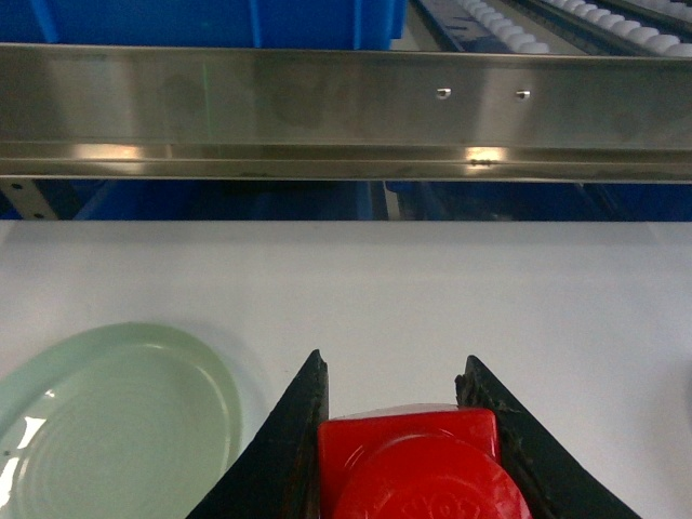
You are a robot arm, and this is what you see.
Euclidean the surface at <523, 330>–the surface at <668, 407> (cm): 11.2
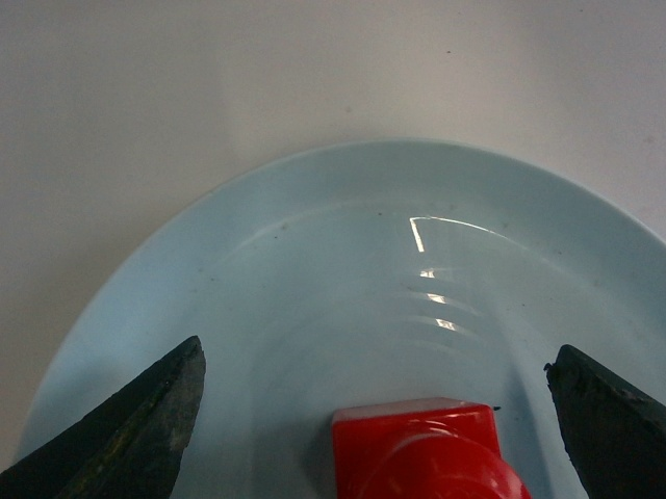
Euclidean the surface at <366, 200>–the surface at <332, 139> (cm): 3.2
